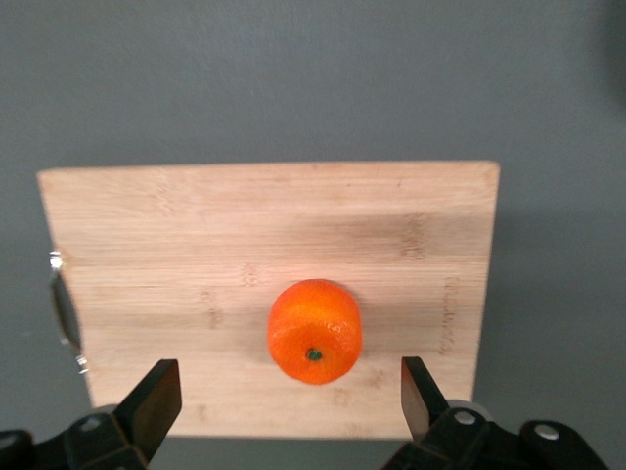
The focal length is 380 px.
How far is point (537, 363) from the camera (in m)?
0.320
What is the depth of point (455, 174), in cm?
26.5
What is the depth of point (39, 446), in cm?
10.4
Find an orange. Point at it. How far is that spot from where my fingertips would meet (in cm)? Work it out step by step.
Where the fingertips would meet: at (292, 382), depth ≈ 16.4 cm
Orange: at (315, 331), depth ≈ 24.6 cm
Ahead = object depth − fingertip depth = 24.6 − 16.4 = 8.2 cm
Right of the fingertips ≈ 1.0 cm
Down from the fingertips ≈ -0.3 cm
Straight-line distance = √(ahead² + right² + down²) = √(8.2² + 1.0² + (-0.3)²) = 8.3 cm
